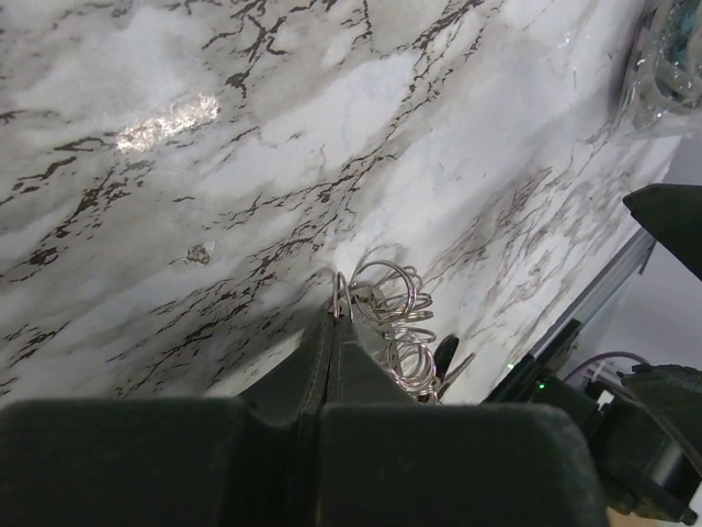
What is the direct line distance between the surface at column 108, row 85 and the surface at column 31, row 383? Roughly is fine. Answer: 7 cm
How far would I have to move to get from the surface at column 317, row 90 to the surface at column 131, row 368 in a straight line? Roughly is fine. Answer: 9 cm
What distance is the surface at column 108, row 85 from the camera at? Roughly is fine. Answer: 8 cm
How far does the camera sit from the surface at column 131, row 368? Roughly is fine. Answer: 11 cm
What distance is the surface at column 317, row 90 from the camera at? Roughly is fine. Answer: 11 cm
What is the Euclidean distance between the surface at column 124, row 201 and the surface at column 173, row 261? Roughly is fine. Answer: 2 cm
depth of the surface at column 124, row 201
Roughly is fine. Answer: 9 cm
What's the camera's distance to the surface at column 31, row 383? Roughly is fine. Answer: 9 cm
